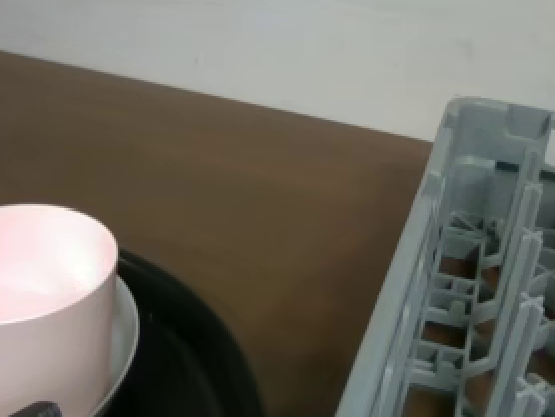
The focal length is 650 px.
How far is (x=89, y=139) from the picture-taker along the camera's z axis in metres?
0.59

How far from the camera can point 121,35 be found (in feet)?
2.29

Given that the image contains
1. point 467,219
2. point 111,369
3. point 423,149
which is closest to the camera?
point 111,369

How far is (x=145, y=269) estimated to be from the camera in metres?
0.39

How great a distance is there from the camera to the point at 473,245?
436mm

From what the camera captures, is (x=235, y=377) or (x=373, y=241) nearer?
(x=235, y=377)

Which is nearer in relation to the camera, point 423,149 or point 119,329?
point 119,329

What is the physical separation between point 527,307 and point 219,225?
263 mm

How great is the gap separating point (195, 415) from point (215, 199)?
0.22 meters

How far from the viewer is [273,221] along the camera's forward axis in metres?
0.48

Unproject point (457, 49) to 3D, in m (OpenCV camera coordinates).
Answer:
(0.165, -0.145, 0.573)

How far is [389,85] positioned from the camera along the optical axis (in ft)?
2.01

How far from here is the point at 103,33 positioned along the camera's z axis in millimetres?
705

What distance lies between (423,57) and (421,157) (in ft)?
0.30

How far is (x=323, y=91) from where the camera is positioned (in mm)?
641

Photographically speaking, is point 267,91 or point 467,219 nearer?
point 467,219

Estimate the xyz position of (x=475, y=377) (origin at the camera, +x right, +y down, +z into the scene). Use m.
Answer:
(0.103, 0.088, 0.326)

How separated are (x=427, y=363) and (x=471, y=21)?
0.35 m

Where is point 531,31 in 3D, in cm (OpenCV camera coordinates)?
(22.3, -15.6, 54.1)

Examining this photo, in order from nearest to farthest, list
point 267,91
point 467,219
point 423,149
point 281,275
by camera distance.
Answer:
point 281,275
point 467,219
point 423,149
point 267,91

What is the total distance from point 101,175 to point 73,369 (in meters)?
0.28

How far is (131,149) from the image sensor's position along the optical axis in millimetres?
571

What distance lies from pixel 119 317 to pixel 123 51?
0.44 metres
